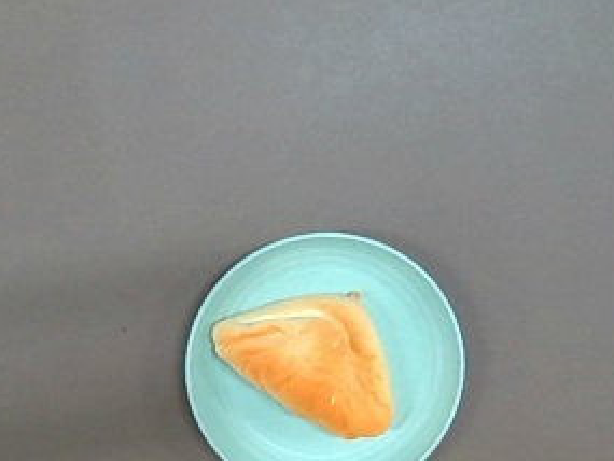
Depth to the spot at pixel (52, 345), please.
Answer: Close to 60cm.
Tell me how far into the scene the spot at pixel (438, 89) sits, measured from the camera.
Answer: Maybe 60cm.
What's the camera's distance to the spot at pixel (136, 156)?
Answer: 59cm, roughly.
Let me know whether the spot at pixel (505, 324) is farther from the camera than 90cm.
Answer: No.
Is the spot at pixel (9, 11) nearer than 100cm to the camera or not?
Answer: Yes.
